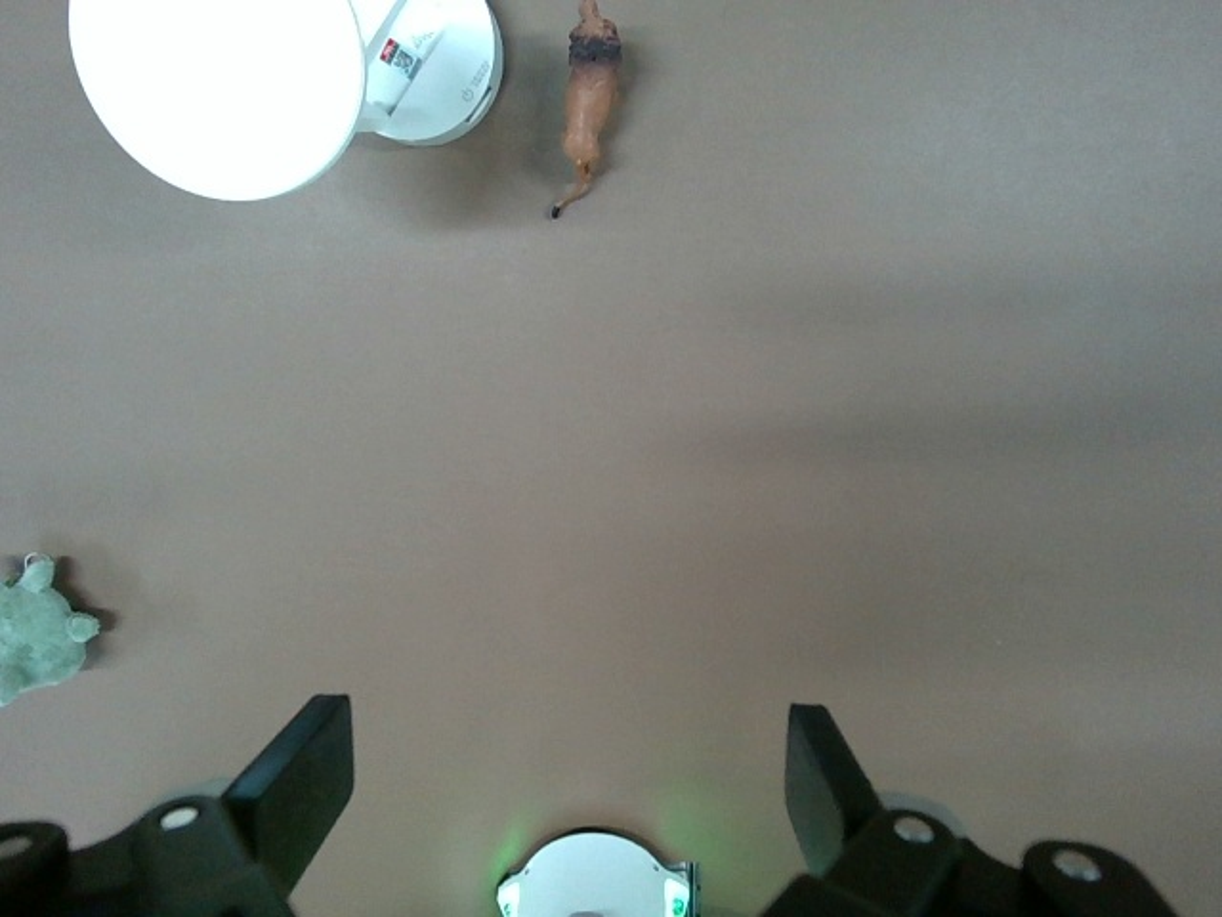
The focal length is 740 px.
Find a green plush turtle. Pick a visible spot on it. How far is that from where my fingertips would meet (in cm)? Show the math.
Where the fingertips would meet: pixel (570, 746), depth ≈ 16.4 cm
Green plush turtle: pixel (37, 640), depth ≈ 60.4 cm
Ahead = object depth - fingertip depth = 60.4 - 16.4 = 44.0 cm
Right of the fingertips ≈ -46.7 cm
Down from the fingertips ≈ 8.1 cm
Straight-line distance = √(ahead² + right² + down²) = √(44.0² + (-46.7)² + 8.1²) = 64.7 cm
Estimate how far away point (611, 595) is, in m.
0.634
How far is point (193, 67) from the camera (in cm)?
30.7
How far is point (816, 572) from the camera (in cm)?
62.8
